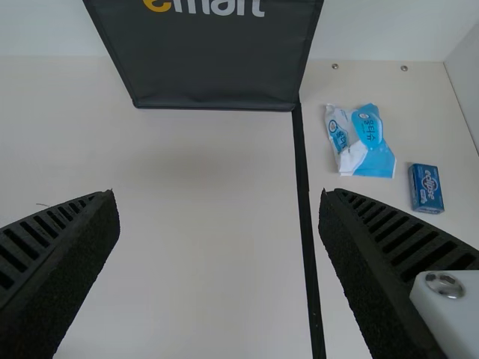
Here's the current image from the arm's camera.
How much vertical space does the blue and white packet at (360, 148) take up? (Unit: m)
0.067 metres
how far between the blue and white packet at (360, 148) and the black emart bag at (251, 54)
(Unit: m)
0.213 metres
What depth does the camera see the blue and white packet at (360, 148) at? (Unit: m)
0.443 metres
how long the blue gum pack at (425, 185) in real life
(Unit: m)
0.080 metres
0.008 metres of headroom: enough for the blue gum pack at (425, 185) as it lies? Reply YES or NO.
NO
